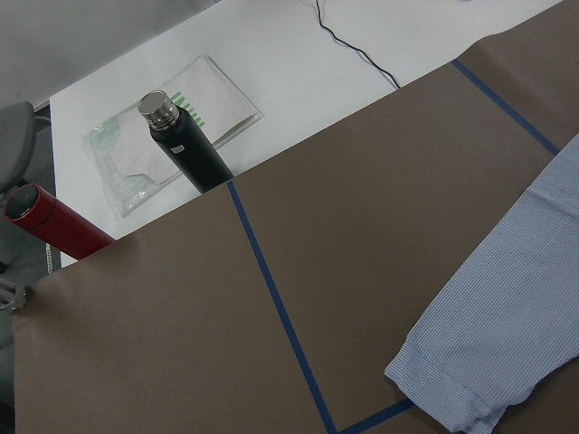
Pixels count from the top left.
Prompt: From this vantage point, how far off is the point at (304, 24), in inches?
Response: Estimated at 38.6 in.

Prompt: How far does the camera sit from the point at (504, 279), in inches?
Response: Roughly 18.6 in.

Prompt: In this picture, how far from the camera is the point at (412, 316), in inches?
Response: 19.1 in or so.

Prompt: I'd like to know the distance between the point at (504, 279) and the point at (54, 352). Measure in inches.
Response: Straight line: 24.0 in.

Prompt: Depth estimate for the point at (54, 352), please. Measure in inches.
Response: Its depth is about 23.9 in.

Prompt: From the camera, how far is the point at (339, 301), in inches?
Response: About 20.5 in from the camera.

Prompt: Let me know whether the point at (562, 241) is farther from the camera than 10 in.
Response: Yes.

